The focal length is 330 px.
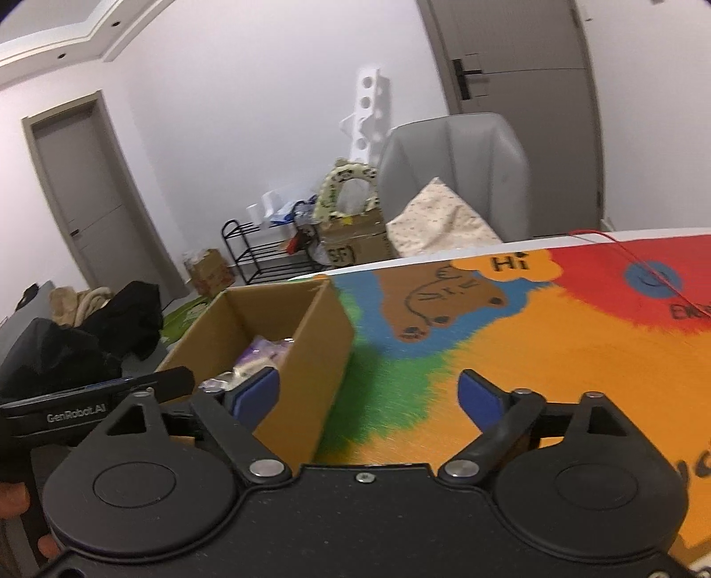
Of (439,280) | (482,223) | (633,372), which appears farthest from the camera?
(482,223)

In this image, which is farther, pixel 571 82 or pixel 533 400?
pixel 571 82

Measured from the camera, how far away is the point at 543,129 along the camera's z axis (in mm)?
1479

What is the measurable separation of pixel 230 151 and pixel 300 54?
0.824m

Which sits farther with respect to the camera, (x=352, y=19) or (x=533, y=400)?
(x=352, y=19)

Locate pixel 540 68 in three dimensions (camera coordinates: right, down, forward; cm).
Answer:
(92.8, -119.5, 128.2)

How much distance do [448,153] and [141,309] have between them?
58.68 inches

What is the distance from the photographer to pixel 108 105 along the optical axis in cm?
175.5

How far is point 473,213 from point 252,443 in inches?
38.25

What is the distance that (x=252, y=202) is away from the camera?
2.200 metres

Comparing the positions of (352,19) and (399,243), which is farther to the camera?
(352,19)

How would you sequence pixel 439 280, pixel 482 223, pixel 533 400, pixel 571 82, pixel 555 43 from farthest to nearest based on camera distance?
pixel 571 82, pixel 555 43, pixel 482 223, pixel 439 280, pixel 533 400

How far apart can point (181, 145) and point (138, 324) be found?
58.33 inches

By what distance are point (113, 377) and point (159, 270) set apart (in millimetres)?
2283

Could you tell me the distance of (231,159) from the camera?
6.689 ft

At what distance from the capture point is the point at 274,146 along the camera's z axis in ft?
6.316

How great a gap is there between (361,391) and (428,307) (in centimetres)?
15.0

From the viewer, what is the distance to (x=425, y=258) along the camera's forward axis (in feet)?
1.775

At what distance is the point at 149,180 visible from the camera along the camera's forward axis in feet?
7.372

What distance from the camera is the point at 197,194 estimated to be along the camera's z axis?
2.276 metres

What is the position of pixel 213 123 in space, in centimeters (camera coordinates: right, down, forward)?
(-104.8, -117.6, 190.6)

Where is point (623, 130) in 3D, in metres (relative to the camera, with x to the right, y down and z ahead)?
(1.242, -0.783, 1.088)

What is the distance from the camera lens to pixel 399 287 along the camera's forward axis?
1.605 feet
